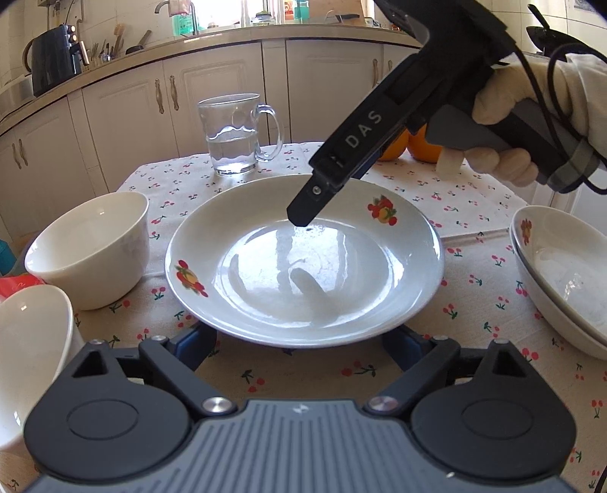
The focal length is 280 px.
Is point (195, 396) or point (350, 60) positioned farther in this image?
point (350, 60)

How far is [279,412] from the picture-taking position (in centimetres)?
5.5

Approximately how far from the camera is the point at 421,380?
0.223 feet

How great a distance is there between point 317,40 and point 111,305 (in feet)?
3.472

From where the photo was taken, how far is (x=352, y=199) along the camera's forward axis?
0.223 m

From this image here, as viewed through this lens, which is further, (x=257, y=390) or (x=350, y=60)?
(x=350, y=60)

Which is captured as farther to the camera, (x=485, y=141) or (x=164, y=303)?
(x=164, y=303)

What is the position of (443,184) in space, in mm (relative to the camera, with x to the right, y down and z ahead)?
(180, -88, 316)

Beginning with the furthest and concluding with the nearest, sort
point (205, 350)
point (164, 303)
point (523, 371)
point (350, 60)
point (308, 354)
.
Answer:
point (350, 60) > point (164, 303) > point (308, 354) > point (205, 350) > point (523, 371)

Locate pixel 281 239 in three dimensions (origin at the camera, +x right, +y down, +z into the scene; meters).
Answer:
(-0.014, -0.011, 0.208)

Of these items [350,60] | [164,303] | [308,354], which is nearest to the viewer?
[308,354]

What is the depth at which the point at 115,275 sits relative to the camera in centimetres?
15.3

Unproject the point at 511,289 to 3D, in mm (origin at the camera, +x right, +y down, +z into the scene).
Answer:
(163, 27, 173)

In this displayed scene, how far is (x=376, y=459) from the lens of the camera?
4.3cm

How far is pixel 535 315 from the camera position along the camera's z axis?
0.493 ft

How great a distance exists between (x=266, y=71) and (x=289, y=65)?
85mm

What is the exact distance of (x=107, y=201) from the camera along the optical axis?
0.200 m

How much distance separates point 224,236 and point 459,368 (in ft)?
0.566

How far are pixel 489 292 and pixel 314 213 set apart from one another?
5.56 inches

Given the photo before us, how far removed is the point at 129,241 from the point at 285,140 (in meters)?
1.003

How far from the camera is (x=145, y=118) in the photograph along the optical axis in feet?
2.874

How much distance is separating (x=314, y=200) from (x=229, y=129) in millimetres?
206

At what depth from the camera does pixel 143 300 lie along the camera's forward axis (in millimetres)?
177
